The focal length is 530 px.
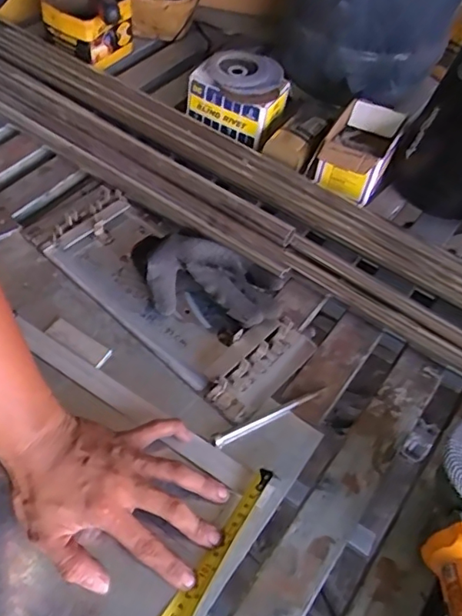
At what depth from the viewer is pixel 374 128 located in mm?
747

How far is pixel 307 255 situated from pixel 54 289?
305 mm

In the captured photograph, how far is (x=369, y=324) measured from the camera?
2.020ft

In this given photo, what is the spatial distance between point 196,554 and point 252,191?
434 mm

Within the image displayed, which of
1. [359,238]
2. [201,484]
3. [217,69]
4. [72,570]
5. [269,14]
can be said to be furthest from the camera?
[269,14]

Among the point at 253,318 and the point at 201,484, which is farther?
the point at 253,318

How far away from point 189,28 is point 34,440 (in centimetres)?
79.9

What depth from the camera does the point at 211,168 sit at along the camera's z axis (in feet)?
2.314

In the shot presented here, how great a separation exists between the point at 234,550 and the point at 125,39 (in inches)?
32.09

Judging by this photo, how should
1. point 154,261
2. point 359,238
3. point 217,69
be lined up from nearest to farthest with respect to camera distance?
1. point 154,261
2. point 359,238
3. point 217,69

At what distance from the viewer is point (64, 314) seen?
576 millimetres

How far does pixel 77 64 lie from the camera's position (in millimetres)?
823

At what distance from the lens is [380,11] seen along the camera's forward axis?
2.463 feet

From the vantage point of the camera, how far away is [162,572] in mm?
428

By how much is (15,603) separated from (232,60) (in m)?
0.711

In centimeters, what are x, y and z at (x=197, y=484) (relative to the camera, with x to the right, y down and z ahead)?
(-3.1, 15.7, 46.7)

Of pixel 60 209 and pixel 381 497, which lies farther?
pixel 381 497

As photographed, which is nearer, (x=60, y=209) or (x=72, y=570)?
(x=72, y=570)

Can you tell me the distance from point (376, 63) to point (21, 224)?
0.558 m

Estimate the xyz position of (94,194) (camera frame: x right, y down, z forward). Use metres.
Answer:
(-0.186, -0.153, 0.695)

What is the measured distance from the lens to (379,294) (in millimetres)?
622

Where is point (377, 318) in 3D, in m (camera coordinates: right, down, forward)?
(0.162, 0.012, 0.613)

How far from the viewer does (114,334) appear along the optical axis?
0.572 meters
